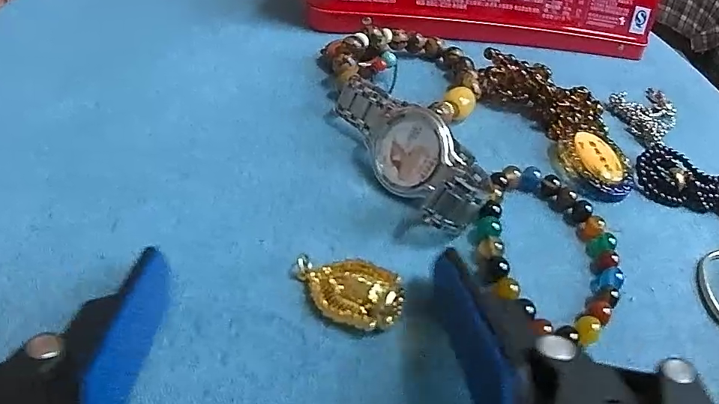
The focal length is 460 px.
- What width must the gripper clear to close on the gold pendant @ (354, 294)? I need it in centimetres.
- 2.6 cm
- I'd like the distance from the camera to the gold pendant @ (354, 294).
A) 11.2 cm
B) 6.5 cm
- A)
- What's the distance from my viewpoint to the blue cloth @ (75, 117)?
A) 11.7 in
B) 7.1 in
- B)
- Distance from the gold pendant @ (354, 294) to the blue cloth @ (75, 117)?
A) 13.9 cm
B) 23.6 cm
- A)
